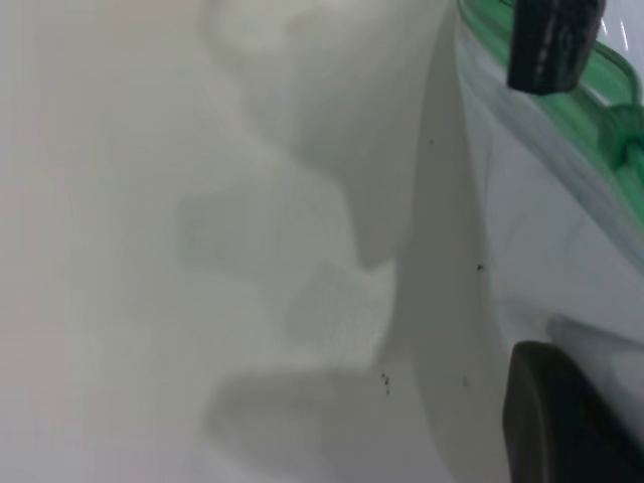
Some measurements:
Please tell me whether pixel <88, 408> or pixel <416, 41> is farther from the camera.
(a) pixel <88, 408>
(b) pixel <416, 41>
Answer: (b)
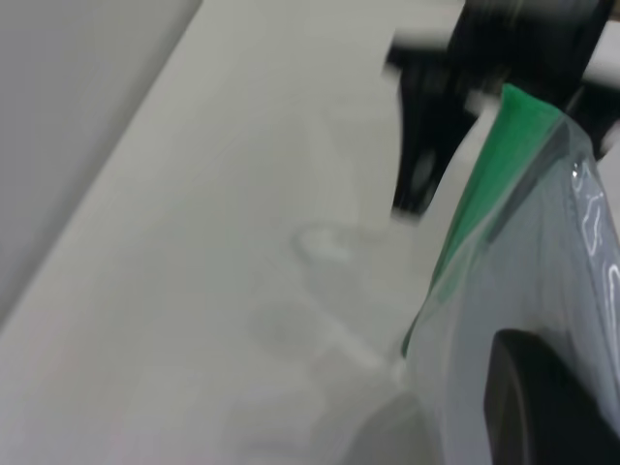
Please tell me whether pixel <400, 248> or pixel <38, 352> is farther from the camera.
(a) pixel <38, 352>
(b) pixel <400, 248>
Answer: (b)
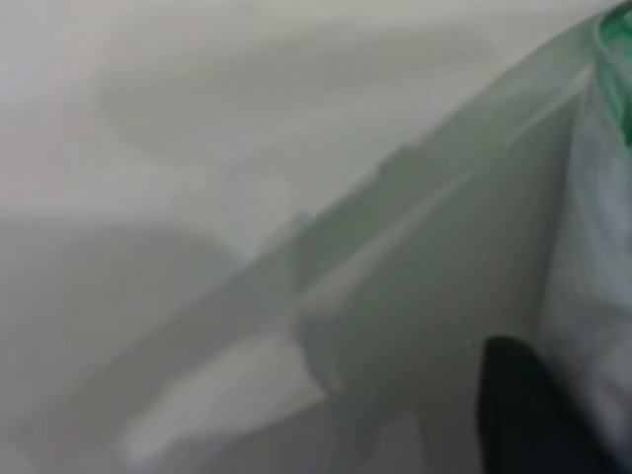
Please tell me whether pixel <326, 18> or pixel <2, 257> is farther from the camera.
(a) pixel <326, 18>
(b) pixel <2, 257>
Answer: (a)
